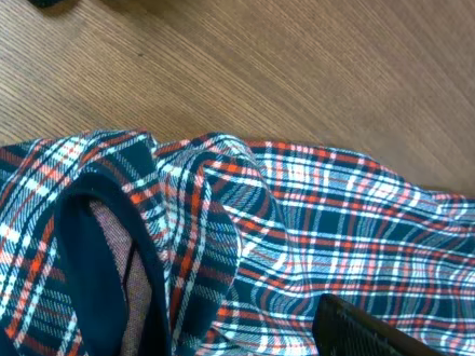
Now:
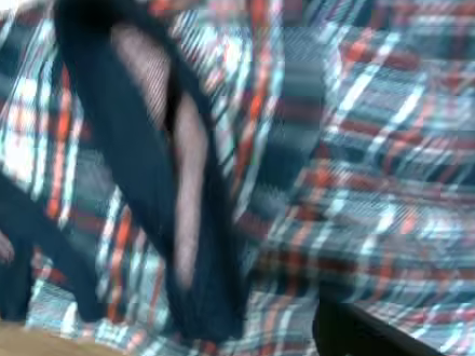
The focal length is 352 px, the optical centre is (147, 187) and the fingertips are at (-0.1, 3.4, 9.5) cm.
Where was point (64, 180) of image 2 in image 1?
[25, 310]
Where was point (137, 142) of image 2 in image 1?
[100, 295]
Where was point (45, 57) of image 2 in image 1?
[31, 213]
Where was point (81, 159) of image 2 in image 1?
[45, 296]
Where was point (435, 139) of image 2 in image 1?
[292, 286]
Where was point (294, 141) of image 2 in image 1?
[210, 295]
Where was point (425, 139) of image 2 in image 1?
[287, 286]
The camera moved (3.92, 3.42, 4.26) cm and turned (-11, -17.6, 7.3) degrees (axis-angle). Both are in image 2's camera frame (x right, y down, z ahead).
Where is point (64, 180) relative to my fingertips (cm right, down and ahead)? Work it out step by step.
Match in image 1: (25, 310)
Lens distortion: small
Without the rotation = (25, 310) rotated by (11, 17.6, -7.3) degrees = (151, 240)
Parallax in x = 151 - 64 = 87 px
Pixels from centre = 151 - 147 = 4 px
Depth = (focal length * move right - pixels from centre * move ahead) / parallax = (352 * 3.92 - 4 * 4.26) / 87 = (1379.84 - 17.04) / 87 = 1362.8 / 87 = 15.7 cm
Right of the camera = (x - centre x) * depth / focal length = (64 - 147) * 15.7 / 352 = -3.7 cm
Down from the camera = (y - centre y) * depth / focal length = (180 - 187) * 15.7 / 352 = -0.3 cm
Offset = (right, down, depth) - fingertips = (-3.7, -0.3, 15.7) - (-0.1, 3.4, 9.5) = (-3.6, -3.7, 6.2) cm
Between the fingers? no
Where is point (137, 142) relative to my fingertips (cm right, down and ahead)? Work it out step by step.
Match in image 1: (100, 295)
Lens distortion: small
Without the rotation = (100, 295) rotated by (11, 17.6, -7.3) degrees = (218, 223)
Parallax in x = 218 - 137 = 81 px
Pixels from centre = 218 - 147 = 71 px
Depth = (focal length * move right - pixels from centre * move ahead) / parallax = (352 * 3.92 - 71 * 4.26) / 81 = (1379.84 - 302.46) / 81 = 1077.38 / 81 = 13.3 cm
Right of the camera = (x - centre x) * depth / focal length = (137 - 147) * 13.3 / 352 = -0.4 cm
Down from the camera = (y - centre y) * depth / focal length = (142 - 187) * 13.3 / 352 = -1.7 cm
Offset = (right, down, depth) - fingertips = (-0.4, -1.7, 13.3) - (-0.1, 3.4, 9.5) = (-0.3, -5.1, 3.8) cm
Between the fingers? no
